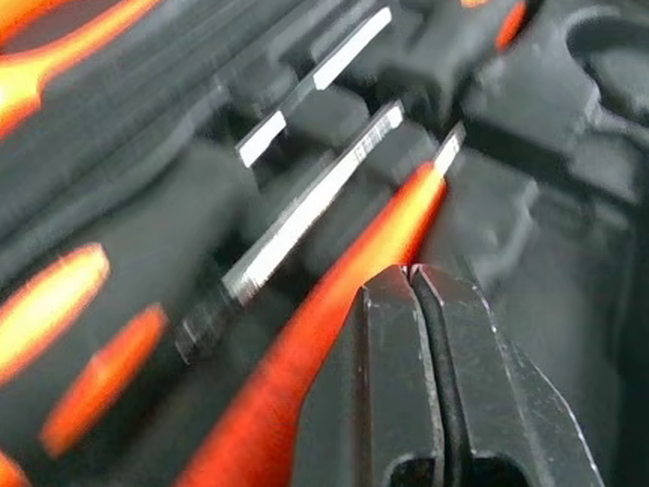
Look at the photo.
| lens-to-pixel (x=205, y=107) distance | 13.7 cm |
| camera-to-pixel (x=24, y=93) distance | 12.8 cm |
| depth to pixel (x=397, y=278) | 9.4 cm |
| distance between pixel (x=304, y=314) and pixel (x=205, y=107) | 5.8 cm |
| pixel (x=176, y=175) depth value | 12.2 cm |
